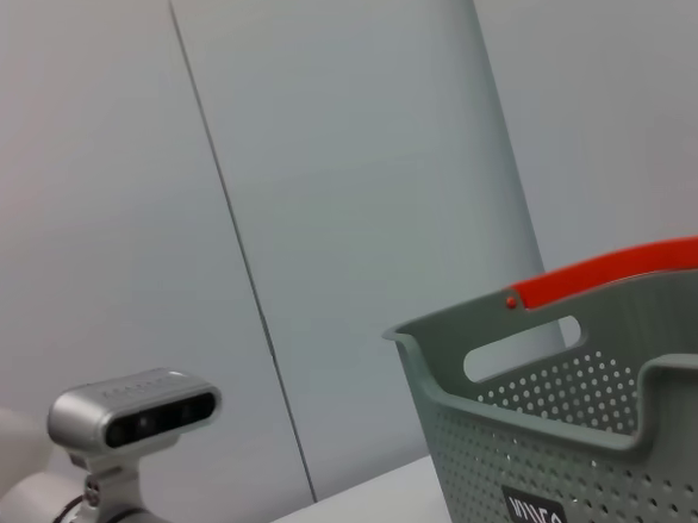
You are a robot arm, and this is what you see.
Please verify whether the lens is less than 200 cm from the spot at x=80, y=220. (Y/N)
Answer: Y
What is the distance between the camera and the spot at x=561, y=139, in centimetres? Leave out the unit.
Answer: 79.9
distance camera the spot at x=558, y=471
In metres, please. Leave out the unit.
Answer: 0.342
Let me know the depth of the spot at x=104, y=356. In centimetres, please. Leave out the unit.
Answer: 76.6
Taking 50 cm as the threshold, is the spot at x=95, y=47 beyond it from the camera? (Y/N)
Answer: Y
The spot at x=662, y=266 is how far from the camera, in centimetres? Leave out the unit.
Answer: 58.5
